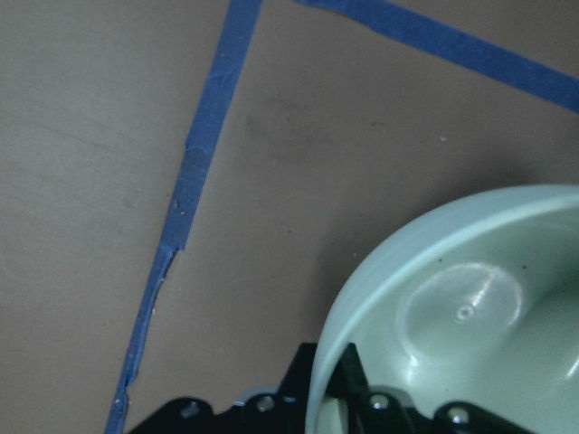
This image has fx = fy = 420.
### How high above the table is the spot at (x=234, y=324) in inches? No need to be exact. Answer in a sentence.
Its height is 0 inches.

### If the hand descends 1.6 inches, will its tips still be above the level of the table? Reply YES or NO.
NO

